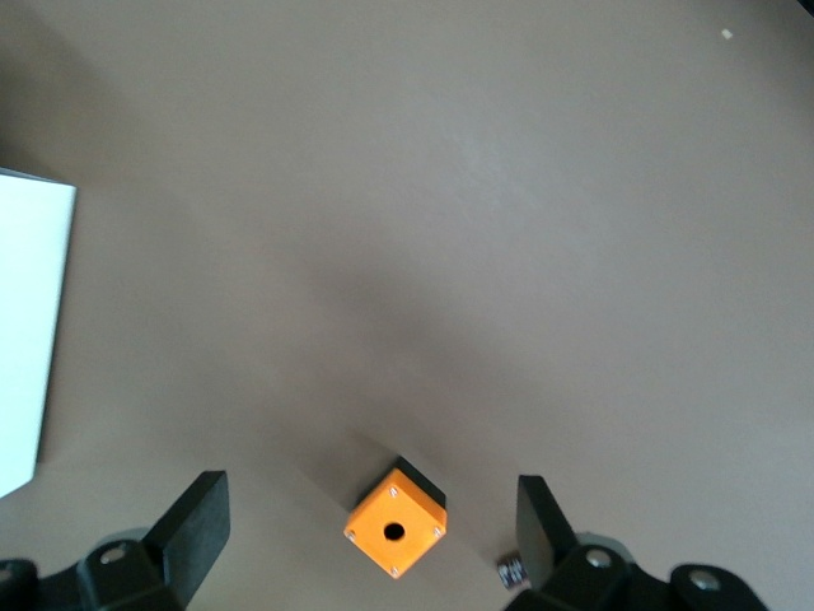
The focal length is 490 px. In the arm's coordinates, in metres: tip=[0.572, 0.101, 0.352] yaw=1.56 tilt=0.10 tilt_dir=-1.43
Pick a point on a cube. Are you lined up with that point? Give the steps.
Cube: pixel (394, 522)
Where the gripper would land: (430, 320)
Error right in the picture ≈ -0.035 m
Error up in the picture ≈ -0.199 m
Picture right, in the arm's axes = (cos(yaw), sin(yaw)) = (cos(1.56), sin(1.56)) = (0.011, 1.000)
Picture up, in the arm's axes = (-sin(yaw), cos(yaw)) = (-1.000, 0.011)
Move = error right · picture right + error up · picture up = -0.035 · (0.011, 1.000) + (-0.199) · (-1.000, 0.011) = (0.199, -0.037) m
Target = tip + move = (0.572, 0.101) + (0.199, -0.037) = (0.771, 0.064) m
Length of the move = √(0.199² + (-0.037)²) = 0.202 m
Lined up (within 0.02 m)? 0.202 ≥ 0.02, so no
